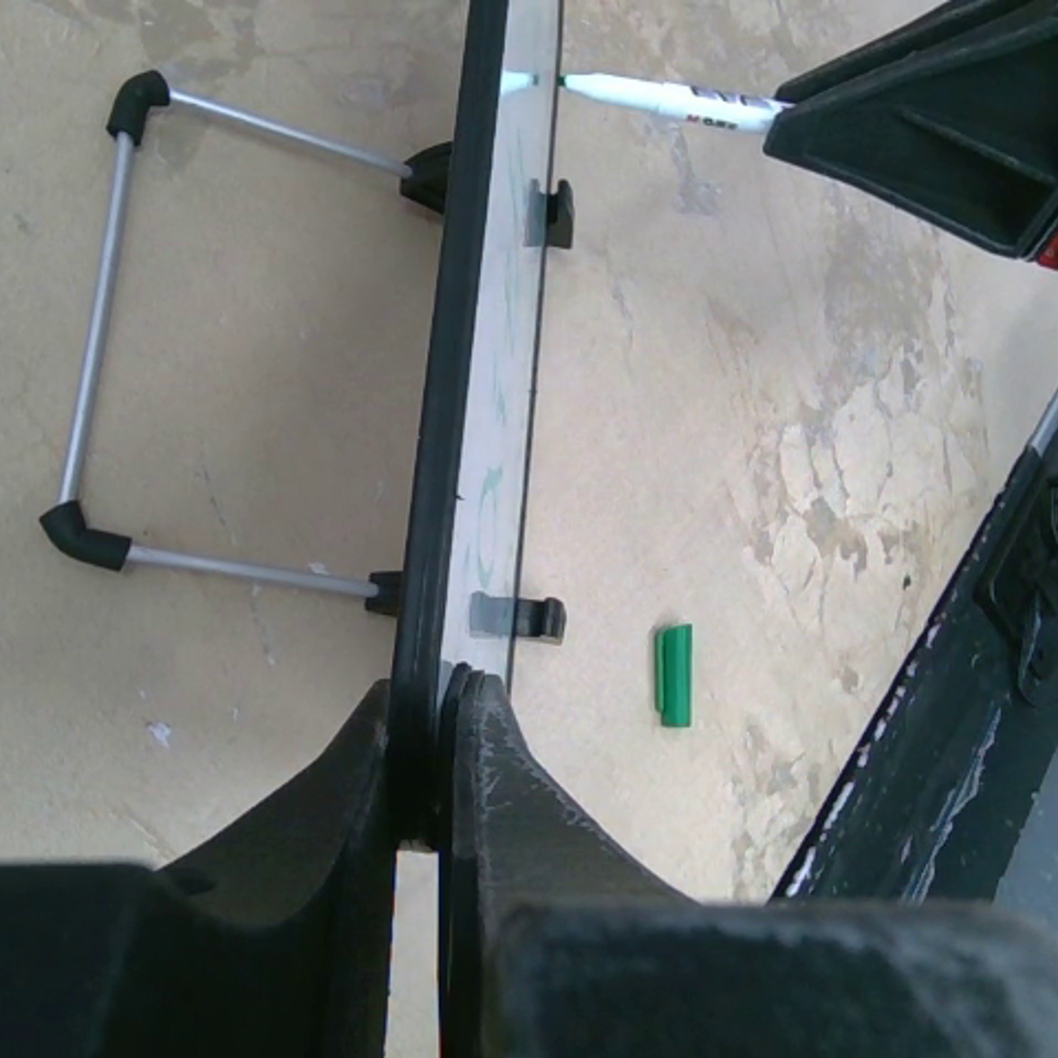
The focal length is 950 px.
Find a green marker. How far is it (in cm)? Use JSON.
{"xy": [673, 638], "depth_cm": 38.3}
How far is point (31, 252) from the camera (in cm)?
28.0
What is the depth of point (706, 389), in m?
0.43
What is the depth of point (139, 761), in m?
0.27
